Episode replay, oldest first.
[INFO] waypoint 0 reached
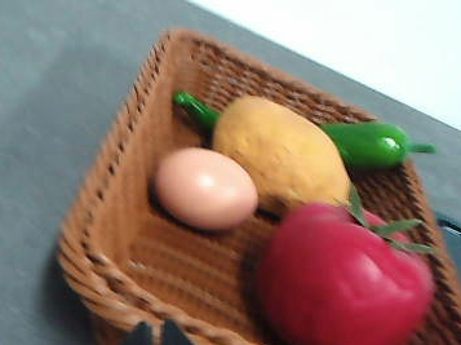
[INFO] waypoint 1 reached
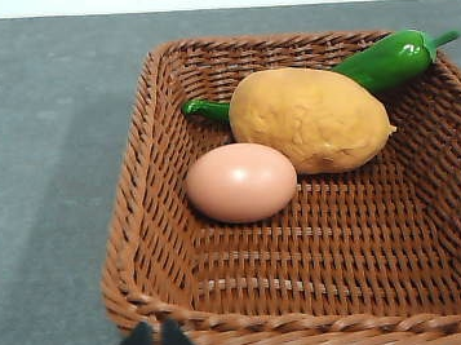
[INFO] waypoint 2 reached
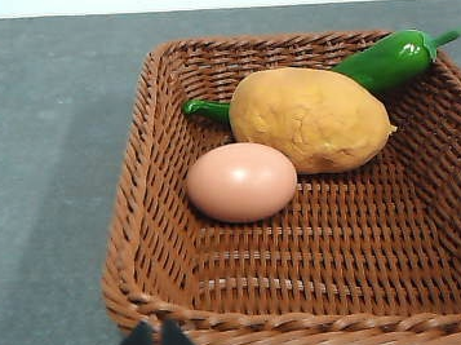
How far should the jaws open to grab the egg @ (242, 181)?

5.9 cm

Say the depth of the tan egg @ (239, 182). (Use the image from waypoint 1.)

30.3 cm

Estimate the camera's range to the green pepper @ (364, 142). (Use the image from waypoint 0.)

39.5 cm

